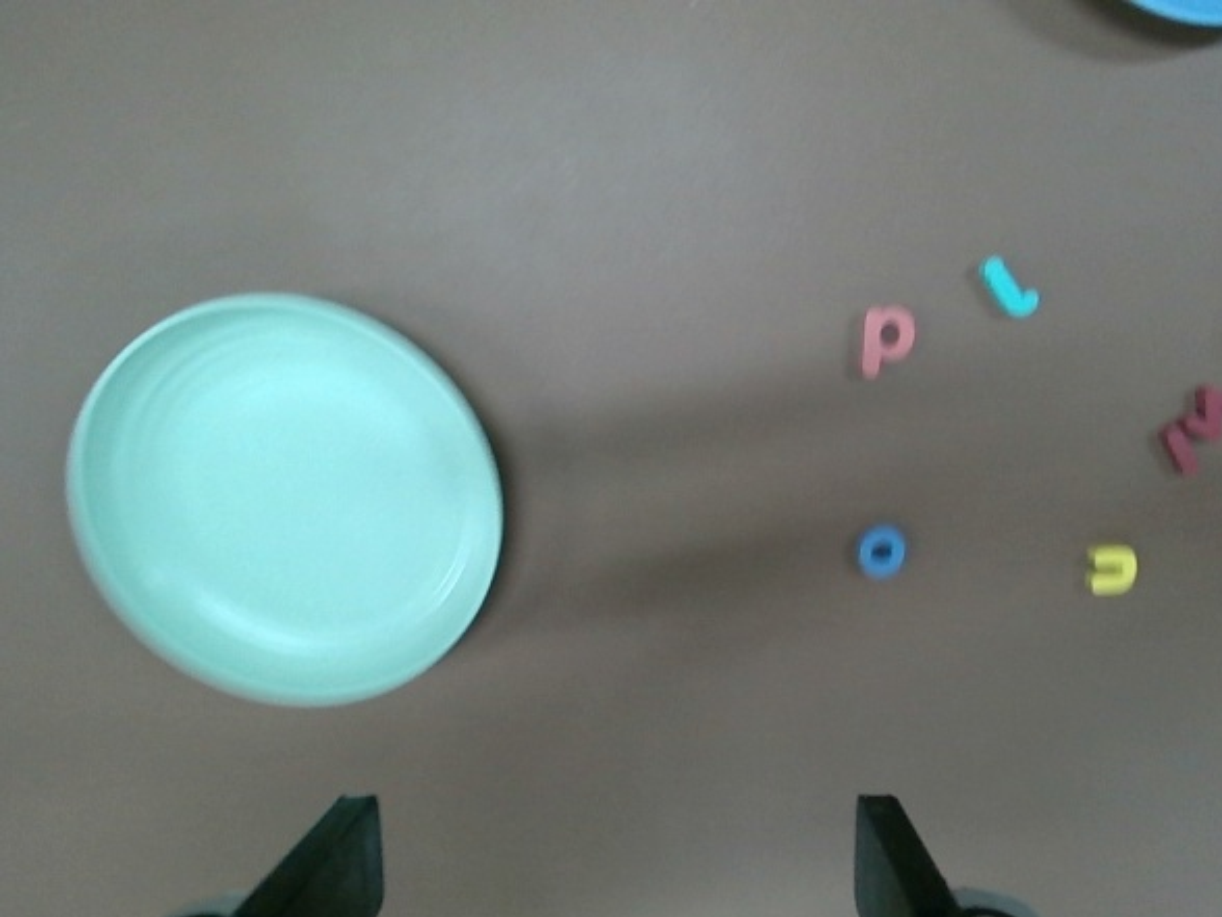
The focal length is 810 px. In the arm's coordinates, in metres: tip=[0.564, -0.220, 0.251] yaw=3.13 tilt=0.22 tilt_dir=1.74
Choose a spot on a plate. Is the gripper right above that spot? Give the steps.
Plate: at (283, 477)
Spot straight below the gripper: (629, 481)
Gap right in the picture ≈ -0.169 m
Gap up in the picture ≈ 0.009 m
Picture right, in the arm's axes = (cos(yaw), sin(yaw)) = (cos(3.13), sin(3.13)) = (-1.000, 0.012)
Picture up, in the arm's axes = (-sin(yaw), cos(yaw)) = (-0.012, -1.000)
Move = gap right * picture right + gap up * picture up = -0.169 * (-1.000, 0.012) + 0.009 * (-0.012, -1.000) = (0.169, -0.011) m
Target = tip + move = (0.564, -0.220) + (0.169, -0.011) = (0.733, -0.231) m
Distance to move = sqrt(0.169^2 + (-0.011)^2) = 0.169 m
Lined up (within 0.02 m)? 0.169 >= 0.02, so no
